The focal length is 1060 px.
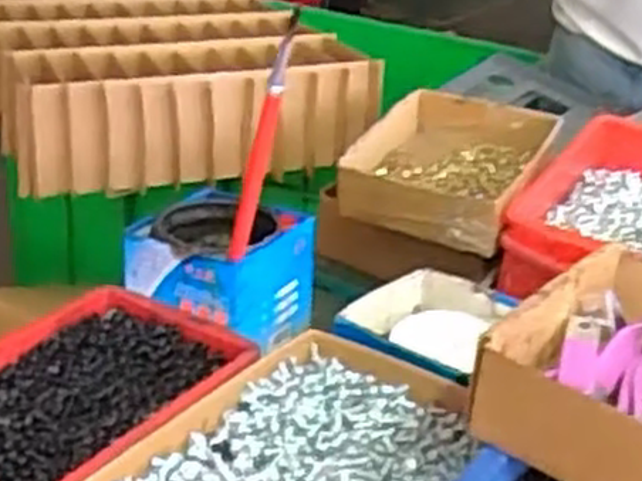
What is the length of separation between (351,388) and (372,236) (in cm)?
23.2

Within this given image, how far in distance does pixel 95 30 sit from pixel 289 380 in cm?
54.9

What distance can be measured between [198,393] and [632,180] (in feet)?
1.394

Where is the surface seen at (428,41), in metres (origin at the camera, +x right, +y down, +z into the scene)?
(0.162, -0.300, 1.577)

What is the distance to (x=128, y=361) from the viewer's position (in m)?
0.665

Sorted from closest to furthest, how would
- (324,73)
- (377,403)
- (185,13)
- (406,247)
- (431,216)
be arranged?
(377,403)
(431,216)
(406,247)
(324,73)
(185,13)

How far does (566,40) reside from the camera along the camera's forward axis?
1.306 meters

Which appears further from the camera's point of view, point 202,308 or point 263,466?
point 202,308

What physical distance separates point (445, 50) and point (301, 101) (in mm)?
675

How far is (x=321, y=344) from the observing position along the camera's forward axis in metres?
0.679

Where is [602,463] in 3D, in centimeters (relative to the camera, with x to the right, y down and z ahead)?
(13.0, 10.2, 49.4)

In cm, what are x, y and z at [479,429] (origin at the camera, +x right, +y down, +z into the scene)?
(7.8, 9.3, 52.8)

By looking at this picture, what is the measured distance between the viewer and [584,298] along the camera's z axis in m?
0.610

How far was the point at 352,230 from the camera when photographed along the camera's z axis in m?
0.879

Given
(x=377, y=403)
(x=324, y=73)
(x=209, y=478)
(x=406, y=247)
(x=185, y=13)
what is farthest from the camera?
(x=185, y=13)

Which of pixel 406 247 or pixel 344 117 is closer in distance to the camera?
pixel 406 247

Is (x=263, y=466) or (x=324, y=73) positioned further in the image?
(x=324, y=73)

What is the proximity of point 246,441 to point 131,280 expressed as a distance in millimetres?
159

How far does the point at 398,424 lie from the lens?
0.640m

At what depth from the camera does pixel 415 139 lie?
95.2 cm

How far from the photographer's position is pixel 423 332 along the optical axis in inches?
30.03

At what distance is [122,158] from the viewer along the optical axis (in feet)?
3.008

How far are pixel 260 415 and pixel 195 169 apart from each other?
35.3cm
